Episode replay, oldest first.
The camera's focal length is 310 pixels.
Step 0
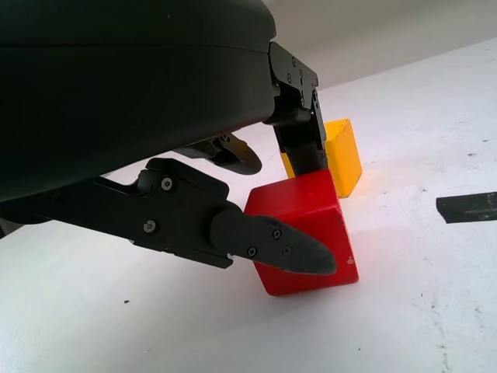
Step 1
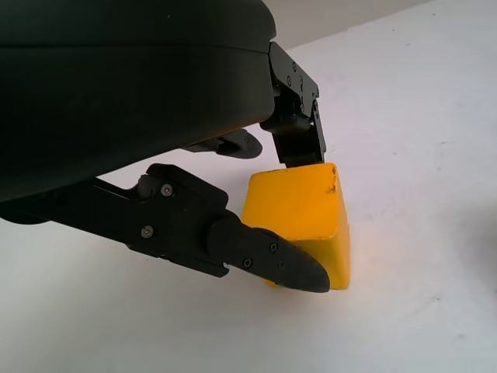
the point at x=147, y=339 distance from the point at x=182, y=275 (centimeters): 3.9
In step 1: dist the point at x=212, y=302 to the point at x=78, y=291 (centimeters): 10.6
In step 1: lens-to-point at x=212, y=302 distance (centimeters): 16.6
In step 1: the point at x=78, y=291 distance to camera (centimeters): 20.7
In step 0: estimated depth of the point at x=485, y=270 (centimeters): 12.9
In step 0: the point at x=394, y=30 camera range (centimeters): 51.8
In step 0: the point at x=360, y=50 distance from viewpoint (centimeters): 55.2
